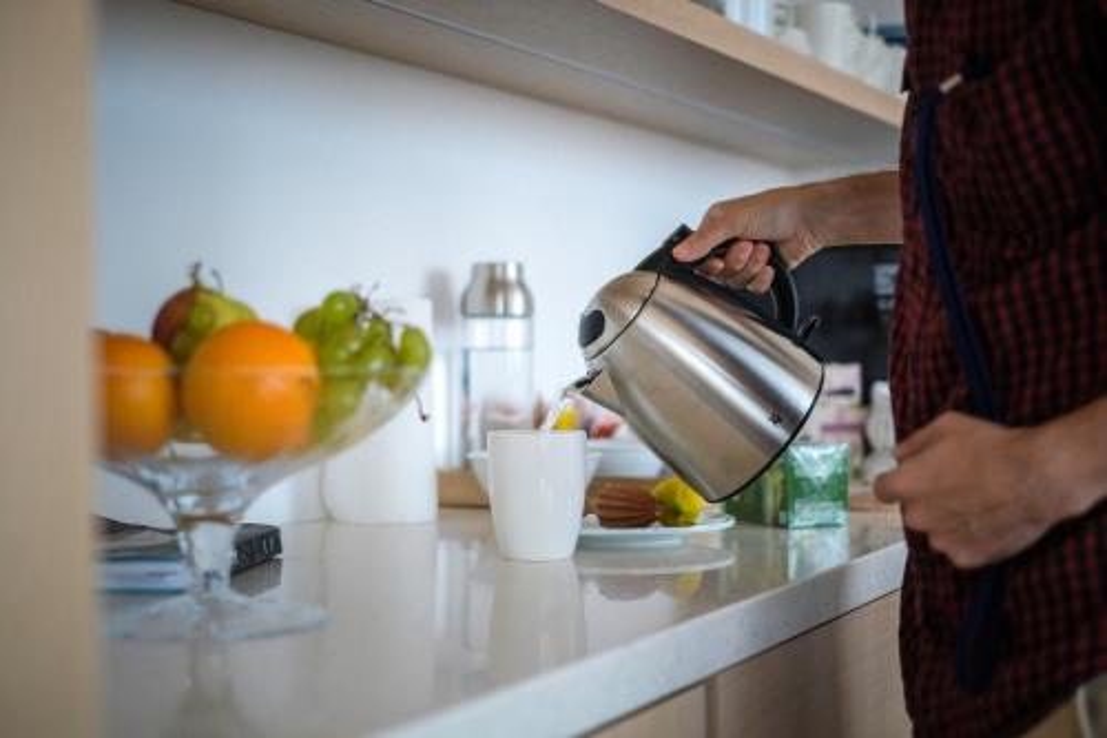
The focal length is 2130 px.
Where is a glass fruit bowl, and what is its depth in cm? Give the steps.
Position in the image: (229, 462)
Endpoints: (131, 637), (293, 351)
Span in the image = √((293 − 131)² + (637 − 351)²) = 329 px
True span ≈ 20.2 cm
Depth = focal length × true span ÷ span in the image = 2130 × 20.2 ÷ 329 = 130.8 cm
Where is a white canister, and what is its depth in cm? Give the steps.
Position in the image: (388, 455)
Endpoints: (373, 521), (426, 300)
Span in the image = √((426 − 373)² + (521 − 300)²) = 227 px
True span ≈ 20.5 cm
Depth = focal length × true span ÷ span in the image = 2130 × 20.5 ÷ 227 = 192.4 cm
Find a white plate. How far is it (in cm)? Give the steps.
Position in the image: (647, 533)
Endpoints: (581, 537), (733, 524)
Span in the image = √((733 − 581)² + (537 − 524)²) = 153 px
True span ≈ 12.7 cm
Depth = focal length × true span ÷ span in the image = 2130 × 12.7 ÷ 153 = 176.8 cm
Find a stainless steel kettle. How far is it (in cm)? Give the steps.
Position in the image: (700, 369)
Endpoints: (603, 287), (789, 442)
Span in the image = √((789 − 603)² + (442 − 287)²) = 242 px
True span ≈ 18.0 cm
Depth = focal length × true span ÷ span in the image = 2130 × 18.0 ÷ 242 = 158.4 cm
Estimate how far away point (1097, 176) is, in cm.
131.6
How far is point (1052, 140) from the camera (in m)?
1.31
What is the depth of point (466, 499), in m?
2.05
